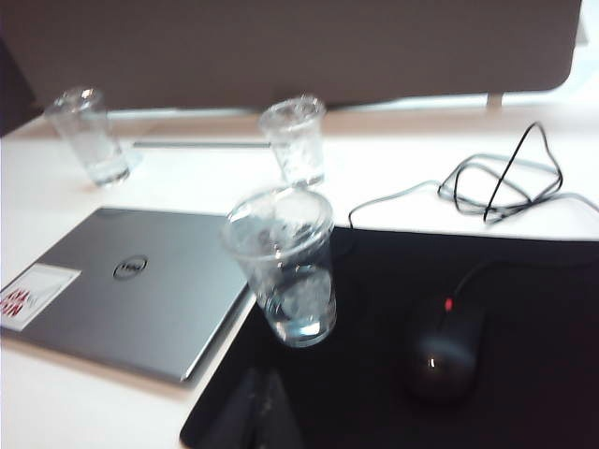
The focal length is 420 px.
[request] I need to know: is pixel 75,313 nearer the camera than pixel 316,194 is?
[reply] nope
[request] Which one is more distant from the lens: pixel 230,26 or pixel 500,235?
[reply] Pixel 230,26 is the farther one.
[request] How far off is pixel 330,155 from whoever took this picture? Round it.
[reply] It's 27 inches away.
[request] How far into the scene is pixel 258,105, counting from the camera? Round it.
[reply] About 35 inches from the camera.
[request] Estimate the real-world distance between pixel 230,26 and pixel 500,235. Round it.
[reply] Close to 24 inches.
[request] Say the depth of pixel 229,249. Round it.
[reply] Somewhere near 13 inches.
